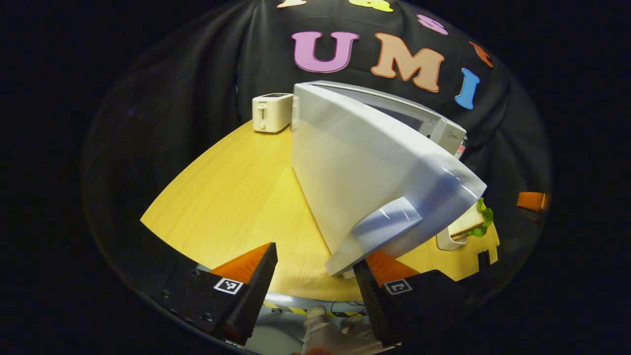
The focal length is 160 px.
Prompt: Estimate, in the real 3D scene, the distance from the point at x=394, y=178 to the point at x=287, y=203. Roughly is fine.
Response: about 11 in

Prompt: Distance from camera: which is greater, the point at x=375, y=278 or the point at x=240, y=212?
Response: the point at x=240, y=212

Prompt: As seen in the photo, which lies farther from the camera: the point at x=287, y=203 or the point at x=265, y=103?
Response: the point at x=265, y=103

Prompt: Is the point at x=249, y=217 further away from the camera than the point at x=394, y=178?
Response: yep

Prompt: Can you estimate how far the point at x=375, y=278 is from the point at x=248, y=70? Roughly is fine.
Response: about 40 in

